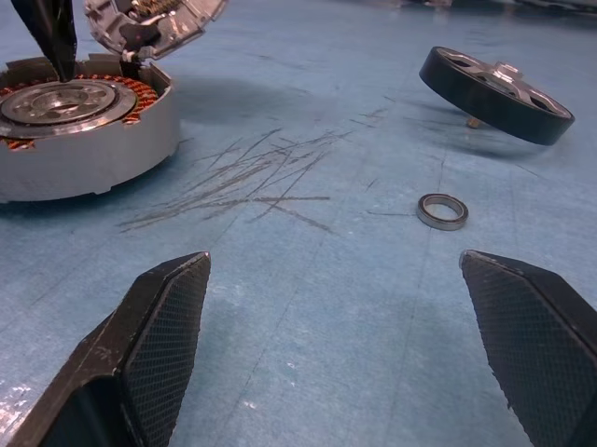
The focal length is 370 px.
Which one is less deep in the scene, pixel (58,105) or pixel (581,371)? -> pixel (581,371)
Pixel (54,215) further away than the rotor seen at (494,93)? -> No
Who is nearer to the camera, pixel (315,63) or pixel (140,88)? -> pixel (140,88)
Estimate the distance that separates pixel (70,274) and the rotor seen at (494,93). Measure in inches. Just the number. -> 7.9
Pixel (484,391) and pixel (70,274): how much farther off is the second one in inches? Just the number. -> 1.0
Find the distance between pixel (581,371) and pixel (140,88). Measure in inches. Just the number. -> 7.6
